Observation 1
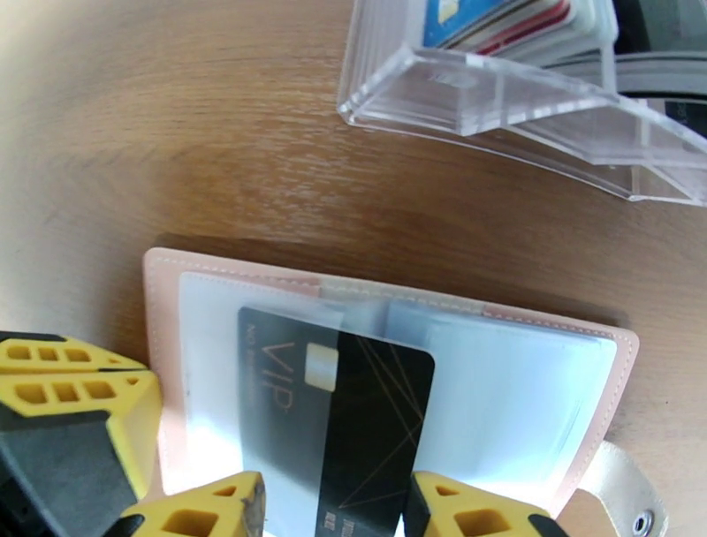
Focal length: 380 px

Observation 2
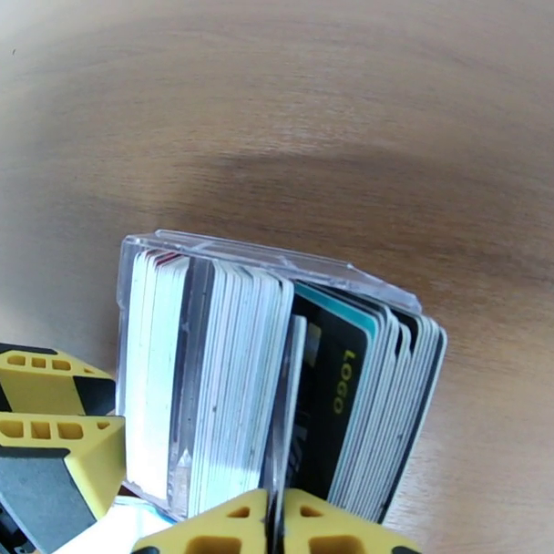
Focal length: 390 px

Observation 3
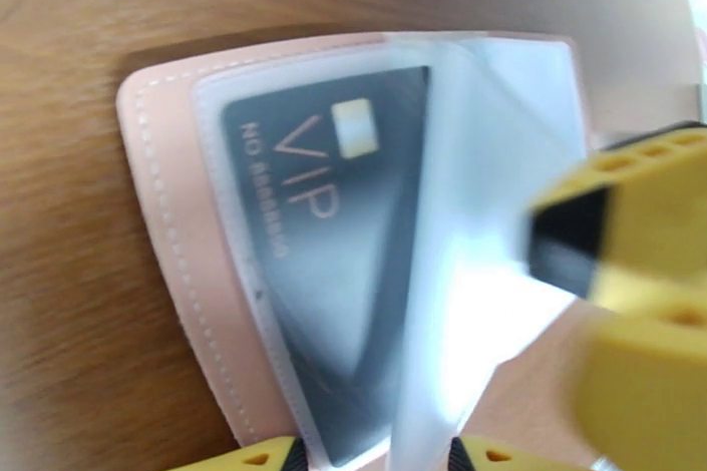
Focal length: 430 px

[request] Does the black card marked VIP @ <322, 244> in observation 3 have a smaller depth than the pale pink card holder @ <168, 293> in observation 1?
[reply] Yep
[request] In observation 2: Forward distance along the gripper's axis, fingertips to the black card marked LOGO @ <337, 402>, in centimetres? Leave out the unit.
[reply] 0.9
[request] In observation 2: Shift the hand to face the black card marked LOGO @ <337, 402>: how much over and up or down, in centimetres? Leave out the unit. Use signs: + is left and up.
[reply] (-0.9, 2.4)
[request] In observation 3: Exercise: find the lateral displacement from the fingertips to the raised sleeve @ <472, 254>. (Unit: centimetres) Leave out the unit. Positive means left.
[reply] -2.2
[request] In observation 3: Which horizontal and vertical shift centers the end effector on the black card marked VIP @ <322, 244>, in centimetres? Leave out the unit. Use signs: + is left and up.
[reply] (1.5, 4.4)
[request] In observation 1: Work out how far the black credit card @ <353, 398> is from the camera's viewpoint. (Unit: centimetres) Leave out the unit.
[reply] 9.6
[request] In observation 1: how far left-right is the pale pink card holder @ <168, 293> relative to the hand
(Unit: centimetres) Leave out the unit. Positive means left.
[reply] 6.2
